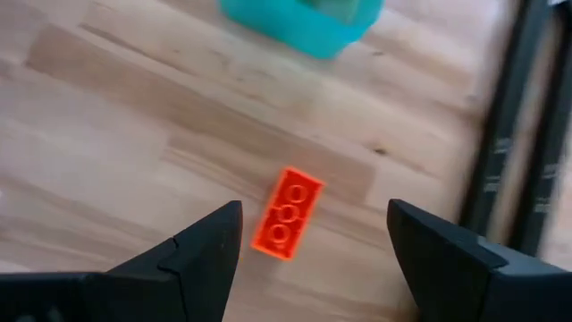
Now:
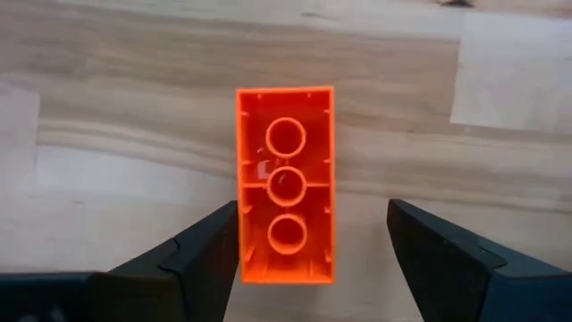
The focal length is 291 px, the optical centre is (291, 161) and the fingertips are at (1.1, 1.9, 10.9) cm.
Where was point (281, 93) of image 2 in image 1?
[302, 176]
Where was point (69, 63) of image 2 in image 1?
[192, 122]
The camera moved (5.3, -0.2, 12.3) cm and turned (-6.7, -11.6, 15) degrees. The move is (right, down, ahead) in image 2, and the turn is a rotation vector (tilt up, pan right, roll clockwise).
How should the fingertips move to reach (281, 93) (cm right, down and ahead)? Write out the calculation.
In image 1: (302, 176)
Lens distortion: small
With the camera's turn undone = (302, 176) rotated by (6.7, 11.6, -15) degrees = (361, 131)
Shift in x = 361 - 281 = 80 px
Pixels from centre = 361 - 291 = 70 px
Depth = (focal length * move right - pixels from centre * move ahead) / shift = (291 * 5.3 - 70 * 12.3) / 80 = (1542.3 - 861) / 80 = 681.3 / 80 = 8.5 cm
Right of the camera = (x - centre x) * depth / focal length = (281 - 291) * 8.5 / 291 = -0.3 cm
Down from the camera = (y - centre y) * depth / focal length = (93 - 161) * 8.5 / 291 = -2.0 cm
Offset = (right, down, depth) - fingertips = (-0.3, -2.0, 8.5) - (1.1, 1.9, 10.9) = (-1.4, -3.9, -2.4) cm
Between the fingers? no
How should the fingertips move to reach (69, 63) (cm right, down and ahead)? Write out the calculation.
In image 1: (192, 122)
Lens distortion: small
With the camera's turn undone = (192, 122) rotated by (6.7, 11.6, -15) degrees = (242, 109)
Shift in x = 242 - 69 = 173 px
Pixels from centre = 242 - 291 = -49 px
Depth = (focal length * move right - pixels from centre * move ahead) / shift = (291 * 5.3 - (-49) * 12.3) / 173 = (1542.3 - (-602.7)) / 173 = 2145 / 173 = 12.4 cm
Right of the camera ≈ -9.6 cm
Down from the camera ≈ -4.3 cm
Offset = (right, down, depth) - fingertips = (-9.6, -4.3, 12.4) - (1.1, 1.9, 10.9) = (-10.7, -6.2, 1.5) cm
Between the fingers? no
